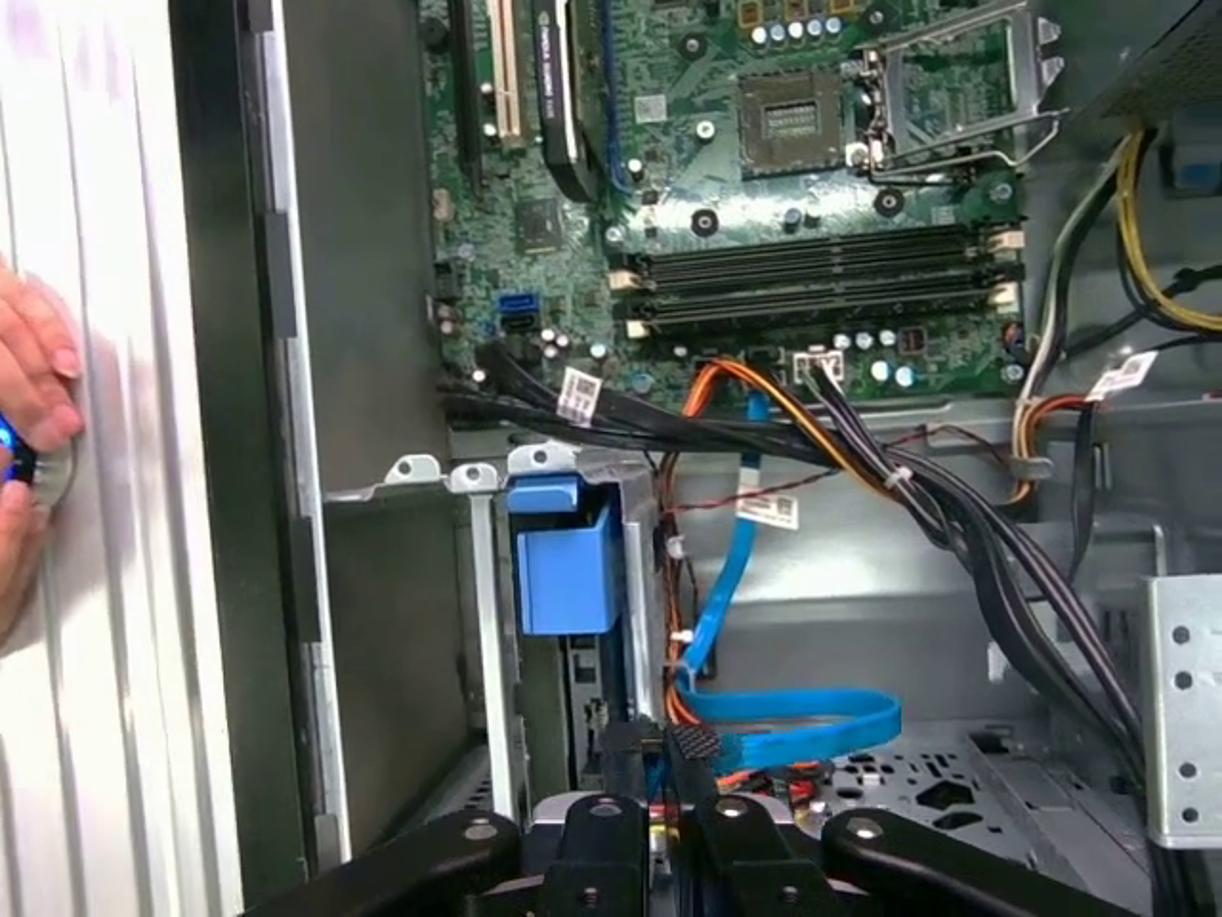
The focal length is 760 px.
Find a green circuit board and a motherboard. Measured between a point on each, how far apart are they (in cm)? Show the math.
Green circuit board: pixel (732, 125), depth: about 31.8 cm
Motherboard: pixel (770, 182), depth: about 31.6 cm
Offset in the image plane: about 2.9 cm
Depth offset = 31.8 - 31.6 = 0.2 cm
Straight-line distance = sqrt(offset in the image plane^2 + depth offset^2) = sqrt(2.9^2 + 0.2^2) = 2.9 cm
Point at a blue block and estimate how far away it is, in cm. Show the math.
Position in the image: (569, 572)
Edge pixels: (565, 476), (565, 635)
Size in the image = 635 - 476 = 159 px
Physical size: about 4.0 cm
Distance = focal length * physical size / size in the image = 760 * 4.0 / 159 = 19.1 cm
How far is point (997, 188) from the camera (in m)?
0.301
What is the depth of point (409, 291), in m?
0.293
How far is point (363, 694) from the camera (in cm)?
24.3
